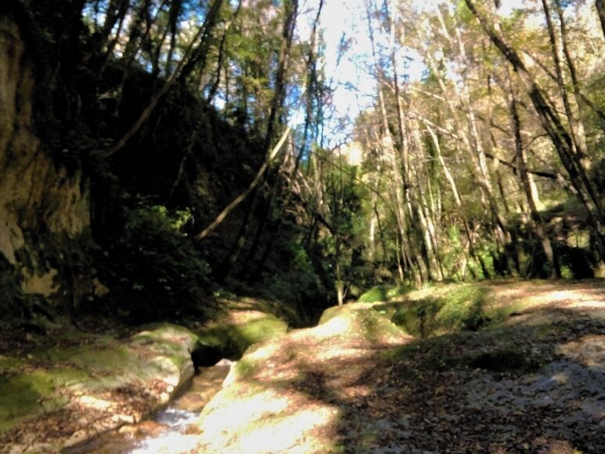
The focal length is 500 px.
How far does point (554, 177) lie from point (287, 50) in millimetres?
10269

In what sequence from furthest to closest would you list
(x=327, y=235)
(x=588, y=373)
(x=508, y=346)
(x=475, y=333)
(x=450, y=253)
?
1. (x=327, y=235)
2. (x=450, y=253)
3. (x=475, y=333)
4. (x=508, y=346)
5. (x=588, y=373)

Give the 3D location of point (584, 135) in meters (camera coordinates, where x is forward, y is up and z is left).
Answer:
(16.34, 2.96, -9.19)

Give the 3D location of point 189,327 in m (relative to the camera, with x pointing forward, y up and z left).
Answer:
(13.76, -2.76, 3.10)

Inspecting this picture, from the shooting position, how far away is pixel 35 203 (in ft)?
37.0

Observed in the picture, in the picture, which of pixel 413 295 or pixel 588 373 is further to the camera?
pixel 413 295

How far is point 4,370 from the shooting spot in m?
6.98

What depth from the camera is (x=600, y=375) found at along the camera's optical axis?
5530mm

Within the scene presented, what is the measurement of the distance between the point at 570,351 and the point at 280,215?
17835 millimetres

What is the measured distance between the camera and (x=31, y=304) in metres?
9.97

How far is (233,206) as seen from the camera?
55.2 feet

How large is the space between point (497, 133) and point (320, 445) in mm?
25605

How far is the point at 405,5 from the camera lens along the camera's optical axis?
20.4 meters

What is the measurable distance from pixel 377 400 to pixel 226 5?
1497 centimetres

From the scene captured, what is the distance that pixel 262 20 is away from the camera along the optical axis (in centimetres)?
2299

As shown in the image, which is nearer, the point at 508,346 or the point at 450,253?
the point at 508,346

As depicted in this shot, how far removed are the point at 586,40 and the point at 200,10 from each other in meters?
11.6

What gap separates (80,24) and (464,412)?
38.5ft

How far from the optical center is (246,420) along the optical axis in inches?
265

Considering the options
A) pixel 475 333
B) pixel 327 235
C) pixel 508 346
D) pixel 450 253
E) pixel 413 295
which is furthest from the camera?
pixel 327 235

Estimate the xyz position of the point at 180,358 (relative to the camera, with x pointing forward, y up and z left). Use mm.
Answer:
(10180, -2664, 2488)

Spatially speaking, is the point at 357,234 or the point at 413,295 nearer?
the point at 413,295

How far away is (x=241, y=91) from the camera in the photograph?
27.9m
